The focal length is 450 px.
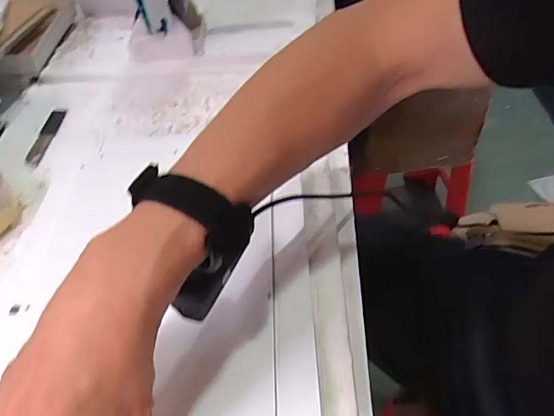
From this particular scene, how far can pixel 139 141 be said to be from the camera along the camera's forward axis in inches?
19.93

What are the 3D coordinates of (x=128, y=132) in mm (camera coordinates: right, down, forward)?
(-177, -90, 526)

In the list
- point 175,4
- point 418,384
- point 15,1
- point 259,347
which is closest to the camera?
point 259,347

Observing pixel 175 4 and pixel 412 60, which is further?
pixel 175 4

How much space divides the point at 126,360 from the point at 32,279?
0.210m

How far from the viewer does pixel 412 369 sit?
21.22 inches

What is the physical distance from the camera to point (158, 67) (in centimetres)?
64.1

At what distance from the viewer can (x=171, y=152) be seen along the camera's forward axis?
1.572 ft

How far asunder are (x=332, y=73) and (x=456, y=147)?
896 mm

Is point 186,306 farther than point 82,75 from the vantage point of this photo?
No

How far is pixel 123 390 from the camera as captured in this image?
0.220m

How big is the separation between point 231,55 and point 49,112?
263mm

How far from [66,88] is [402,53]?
1.666 feet

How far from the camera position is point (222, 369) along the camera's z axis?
1.010 ft

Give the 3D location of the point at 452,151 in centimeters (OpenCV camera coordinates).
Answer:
(41.7, -13.4, 109.0)

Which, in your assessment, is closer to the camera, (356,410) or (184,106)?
(356,410)

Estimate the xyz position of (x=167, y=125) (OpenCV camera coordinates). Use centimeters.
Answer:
(-13.2, -9.8, 53.1)

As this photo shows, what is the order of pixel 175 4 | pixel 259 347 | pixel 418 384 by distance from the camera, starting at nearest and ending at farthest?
pixel 259 347 → pixel 418 384 → pixel 175 4

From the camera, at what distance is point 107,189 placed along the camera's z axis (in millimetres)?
446

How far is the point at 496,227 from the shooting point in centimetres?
49.4

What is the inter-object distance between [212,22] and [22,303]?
0.523 m

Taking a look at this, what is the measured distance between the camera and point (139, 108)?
56.6 centimetres

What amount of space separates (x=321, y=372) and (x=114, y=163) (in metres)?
0.303
